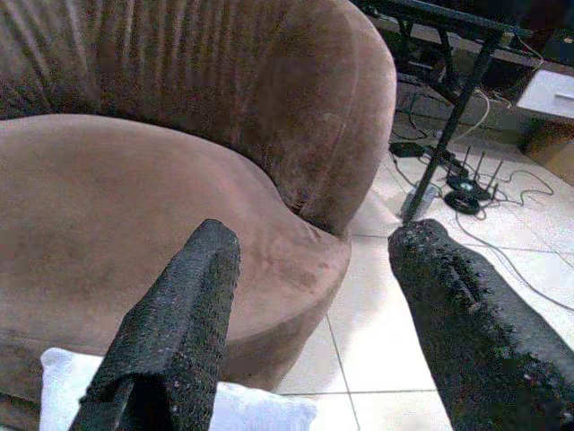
Q1. From the camera's point of view, is point (64, 361) or point (226, 173) farther away?
(A) point (64, 361)
(B) point (226, 173)
A1. B

Q2. Point (282, 114) further away than point (88, 197)?
(A) Yes
(B) No
A2. A

Q3. So how far away from us is point (45, 348) in this picture?
(A) 0.71m
(B) 0.21m
(C) 0.38m
A3. C

Q4. What depth would a depth sensor at the camera report for point (239, 359)?
(A) 0.47m
(B) 0.34m
A4. A

Q5. Estimate the real-world distance between point (64, 361) and point (282, 114).
(A) 1.32m
(B) 0.80m
(C) 0.29m
(D) 0.48m
A5. D

Q6. What distance is point (19, 122) from the camera at?
(A) 1.27m
(B) 0.65m
A6. B

